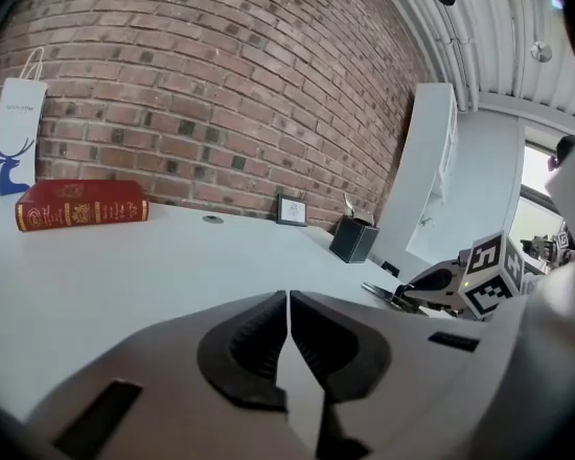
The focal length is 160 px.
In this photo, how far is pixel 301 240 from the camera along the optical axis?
0.484 meters

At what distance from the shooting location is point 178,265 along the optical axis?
215mm

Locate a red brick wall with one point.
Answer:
(212, 76)

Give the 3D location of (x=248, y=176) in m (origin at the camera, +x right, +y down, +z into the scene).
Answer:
(-0.130, -0.178, 0.495)

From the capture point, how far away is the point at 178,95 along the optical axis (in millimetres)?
284

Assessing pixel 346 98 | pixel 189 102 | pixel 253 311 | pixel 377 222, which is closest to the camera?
pixel 253 311

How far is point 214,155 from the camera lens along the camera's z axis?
0.412m

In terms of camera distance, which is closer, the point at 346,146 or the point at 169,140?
the point at 169,140

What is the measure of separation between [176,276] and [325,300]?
0.680ft

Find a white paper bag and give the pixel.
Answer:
[18, 143]

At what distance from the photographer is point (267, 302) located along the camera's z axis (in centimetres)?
9.3

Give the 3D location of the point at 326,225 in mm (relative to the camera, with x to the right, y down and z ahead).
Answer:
(203, -23, 804)

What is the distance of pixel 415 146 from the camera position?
754 mm

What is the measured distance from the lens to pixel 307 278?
0.306m

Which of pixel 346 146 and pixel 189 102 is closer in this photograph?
pixel 189 102

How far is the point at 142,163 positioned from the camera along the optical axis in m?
0.317

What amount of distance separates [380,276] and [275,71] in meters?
0.710

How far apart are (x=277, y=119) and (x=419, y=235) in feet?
4.961

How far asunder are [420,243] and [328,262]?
137.4cm
